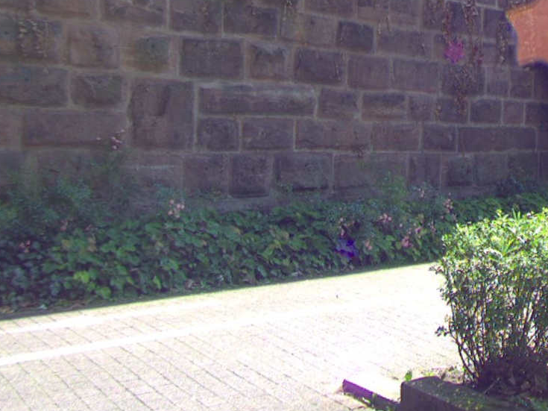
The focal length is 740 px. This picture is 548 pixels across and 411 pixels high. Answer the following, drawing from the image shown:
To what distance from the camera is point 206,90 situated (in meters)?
7.80

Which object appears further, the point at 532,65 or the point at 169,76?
the point at 532,65

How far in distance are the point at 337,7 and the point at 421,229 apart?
2.73 m

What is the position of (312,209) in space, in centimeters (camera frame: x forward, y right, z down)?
(742, 39, 4)

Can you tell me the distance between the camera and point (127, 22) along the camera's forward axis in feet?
23.9

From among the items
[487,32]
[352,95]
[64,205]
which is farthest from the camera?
[487,32]

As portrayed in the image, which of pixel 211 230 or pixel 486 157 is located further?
pixel 486 157

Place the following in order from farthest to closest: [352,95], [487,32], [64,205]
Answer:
[487,32]
[352,95]
[64,205]

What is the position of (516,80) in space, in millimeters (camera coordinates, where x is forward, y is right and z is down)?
(10332, 3530, -1733)

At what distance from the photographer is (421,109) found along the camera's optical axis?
9393mm

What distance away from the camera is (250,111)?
811cm

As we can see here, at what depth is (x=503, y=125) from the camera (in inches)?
404

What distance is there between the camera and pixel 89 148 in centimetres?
728

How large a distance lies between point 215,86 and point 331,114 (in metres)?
1.52

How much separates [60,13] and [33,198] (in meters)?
1.62

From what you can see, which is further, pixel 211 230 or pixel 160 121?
pixel 160 121

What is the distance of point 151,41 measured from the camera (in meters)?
7.39

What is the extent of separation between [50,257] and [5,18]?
2.14 m

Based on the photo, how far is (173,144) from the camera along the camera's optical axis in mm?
7698

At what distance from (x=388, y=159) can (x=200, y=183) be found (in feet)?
8.38

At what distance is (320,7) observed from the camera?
8.43m

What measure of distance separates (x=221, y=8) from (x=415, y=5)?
2766 millimetres

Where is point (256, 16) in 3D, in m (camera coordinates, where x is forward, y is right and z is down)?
(8.03, -0.19, -1.97)
